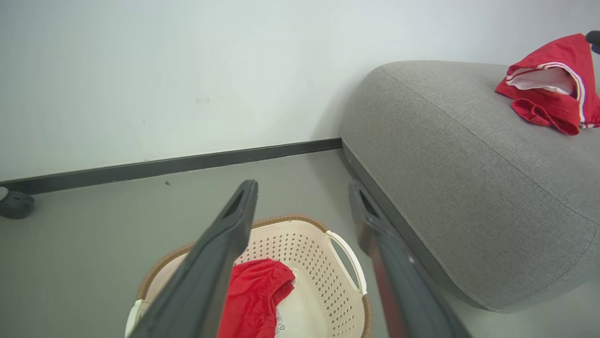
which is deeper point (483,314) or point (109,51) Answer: Point (483,314).
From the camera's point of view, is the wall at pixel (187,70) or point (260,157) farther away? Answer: Point (260,157).
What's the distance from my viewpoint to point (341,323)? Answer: 15.1 in.
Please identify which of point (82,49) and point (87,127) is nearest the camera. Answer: Point (82,49).
